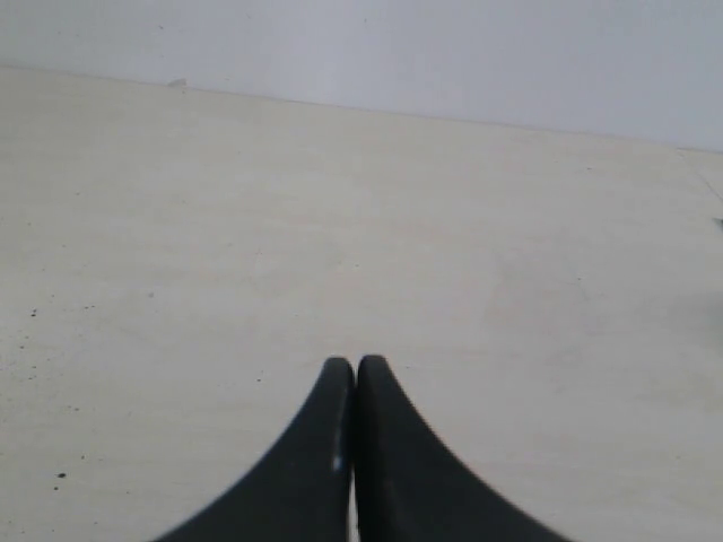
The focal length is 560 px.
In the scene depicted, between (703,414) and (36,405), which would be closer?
(36,405)

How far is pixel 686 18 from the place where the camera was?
2.017 feet

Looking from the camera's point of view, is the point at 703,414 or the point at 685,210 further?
the point at 685,210

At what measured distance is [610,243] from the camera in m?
0.50

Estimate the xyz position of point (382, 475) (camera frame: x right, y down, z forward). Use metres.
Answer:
(0.003, 0.030, 0.074)

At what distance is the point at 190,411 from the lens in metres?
0.31

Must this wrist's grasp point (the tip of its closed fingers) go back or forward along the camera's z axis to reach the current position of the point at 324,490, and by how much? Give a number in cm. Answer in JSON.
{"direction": "back", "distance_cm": 5.1}

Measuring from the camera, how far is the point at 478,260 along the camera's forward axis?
458mm

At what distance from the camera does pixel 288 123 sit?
25.08 inches

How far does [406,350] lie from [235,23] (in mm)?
453

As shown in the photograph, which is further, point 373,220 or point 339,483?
point 373,220

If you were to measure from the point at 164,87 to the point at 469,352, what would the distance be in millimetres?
514

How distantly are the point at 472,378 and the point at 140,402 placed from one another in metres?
0.20

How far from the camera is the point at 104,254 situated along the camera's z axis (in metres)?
0.41

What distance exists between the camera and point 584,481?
30.2cm

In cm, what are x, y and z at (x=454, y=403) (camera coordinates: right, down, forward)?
(5.7, 9.5, 33.5)

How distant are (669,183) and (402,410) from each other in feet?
2.06

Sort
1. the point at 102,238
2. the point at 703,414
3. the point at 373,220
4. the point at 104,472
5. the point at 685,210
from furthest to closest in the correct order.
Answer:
the point at 685,210
the point at 373,220
the point at 102,238
the point at 703,414
the point at 104,472

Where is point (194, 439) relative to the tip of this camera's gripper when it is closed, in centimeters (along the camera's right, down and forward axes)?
(-8.7, 7.1, 17.7)

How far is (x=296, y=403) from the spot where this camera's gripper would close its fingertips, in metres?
0.21

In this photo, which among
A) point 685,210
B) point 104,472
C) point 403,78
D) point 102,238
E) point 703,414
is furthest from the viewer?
point 403,78

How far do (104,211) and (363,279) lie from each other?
220 mm

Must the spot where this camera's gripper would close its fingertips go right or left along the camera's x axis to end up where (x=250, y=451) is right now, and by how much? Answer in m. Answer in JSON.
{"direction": "left", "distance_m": 0.057}

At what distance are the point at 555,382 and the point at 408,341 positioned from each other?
0.10 metres

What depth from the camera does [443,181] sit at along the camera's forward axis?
0.56 m

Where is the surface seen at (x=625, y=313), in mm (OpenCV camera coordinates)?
(200, 51, 423)

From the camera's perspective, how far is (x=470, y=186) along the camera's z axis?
562 mm
